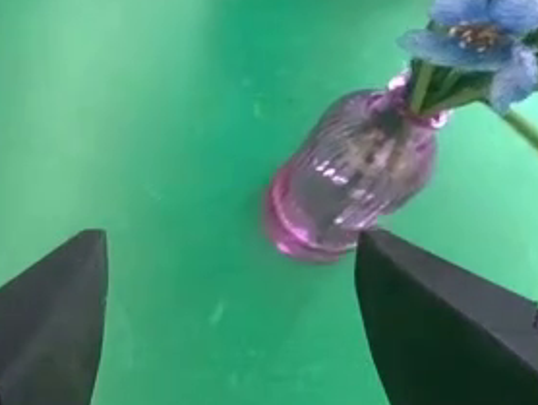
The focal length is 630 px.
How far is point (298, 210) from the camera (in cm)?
34.5
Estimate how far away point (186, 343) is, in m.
0.330
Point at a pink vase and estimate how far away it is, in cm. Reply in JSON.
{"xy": [357, 169], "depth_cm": 30.1}
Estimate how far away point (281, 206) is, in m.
0.362
